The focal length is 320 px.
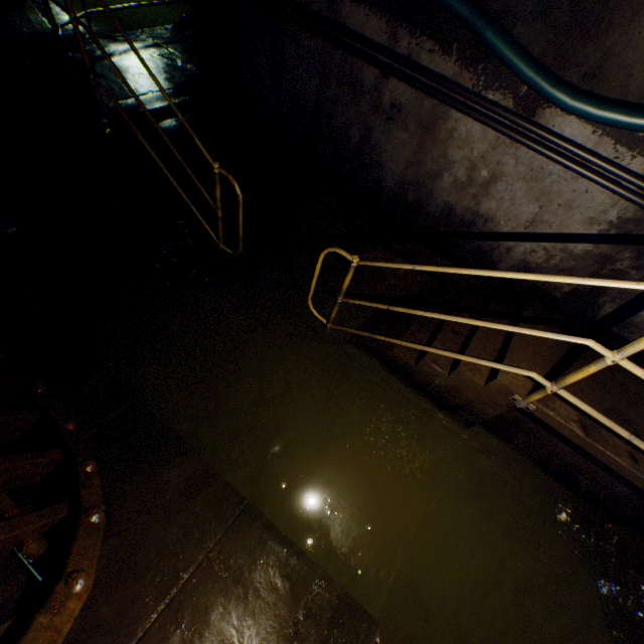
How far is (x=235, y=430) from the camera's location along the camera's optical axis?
2.87 m

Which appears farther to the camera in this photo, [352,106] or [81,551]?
[352,106]

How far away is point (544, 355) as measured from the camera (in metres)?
2.79

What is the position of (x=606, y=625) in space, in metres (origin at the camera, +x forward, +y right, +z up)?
(2.63, 2.32, -2.48)

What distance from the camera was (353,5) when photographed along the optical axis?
9.09 ft

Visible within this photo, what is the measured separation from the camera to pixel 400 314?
3523mm

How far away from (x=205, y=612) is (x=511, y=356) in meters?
2.88

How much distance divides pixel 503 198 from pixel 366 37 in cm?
190

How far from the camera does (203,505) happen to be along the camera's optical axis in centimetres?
240

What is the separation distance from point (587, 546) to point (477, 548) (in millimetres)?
954

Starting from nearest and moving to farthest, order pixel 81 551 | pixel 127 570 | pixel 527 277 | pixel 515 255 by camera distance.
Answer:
pixel 81 551
pixel 527 277
pixel 127 570
pixel 515 255

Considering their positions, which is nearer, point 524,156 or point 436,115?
point 524,156

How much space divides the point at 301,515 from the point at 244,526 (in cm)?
47

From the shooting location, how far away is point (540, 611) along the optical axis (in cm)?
259

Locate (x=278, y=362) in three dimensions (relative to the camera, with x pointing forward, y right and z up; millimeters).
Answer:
(3316, -451, -420)

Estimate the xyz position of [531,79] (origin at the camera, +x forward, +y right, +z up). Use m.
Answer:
(2.29, 1.49, 1.72)

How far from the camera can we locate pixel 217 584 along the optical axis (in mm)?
2150

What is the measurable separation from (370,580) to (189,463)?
1662mm

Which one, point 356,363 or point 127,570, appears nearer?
point 127,570

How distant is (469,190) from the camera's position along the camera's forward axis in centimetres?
314

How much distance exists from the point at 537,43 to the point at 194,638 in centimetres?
452

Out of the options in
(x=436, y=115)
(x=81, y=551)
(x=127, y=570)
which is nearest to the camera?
(x=81, y=551)

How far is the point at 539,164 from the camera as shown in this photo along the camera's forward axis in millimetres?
2691
